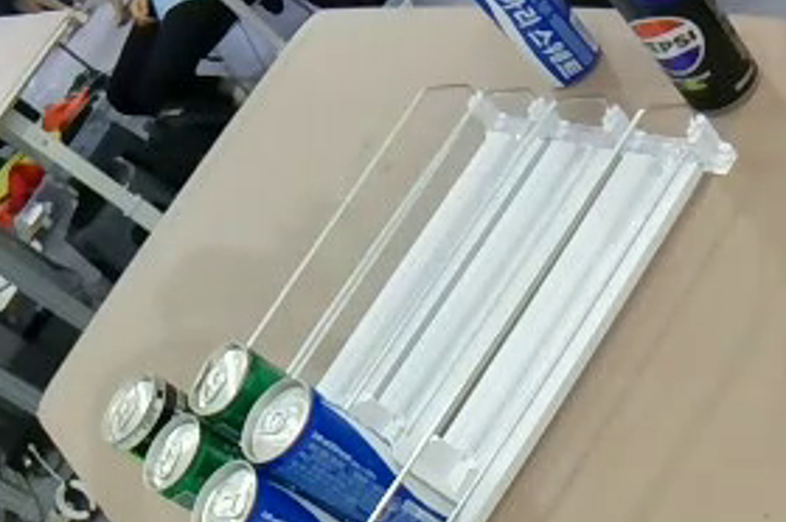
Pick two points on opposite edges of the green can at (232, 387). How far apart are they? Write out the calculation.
Physical span ≈ 4.8 cm
Edges: (208, 420), (256, 355)
Span in the image = √((256 − 208)² + (420 − 355)²) = 81 px
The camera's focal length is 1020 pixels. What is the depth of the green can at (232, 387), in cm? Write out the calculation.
Distance from the camera = focal length × physical span / span in the image = 1020 × 4.8 / 81 = 60.4 cm
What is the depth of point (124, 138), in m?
3.13
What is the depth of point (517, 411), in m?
0.62
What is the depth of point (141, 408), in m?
0.66
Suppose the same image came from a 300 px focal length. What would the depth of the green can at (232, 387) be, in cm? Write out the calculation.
Distance from the camera = focal length × physical span / span in the image = 300 × 4.8 / 81 = 17.8 cm
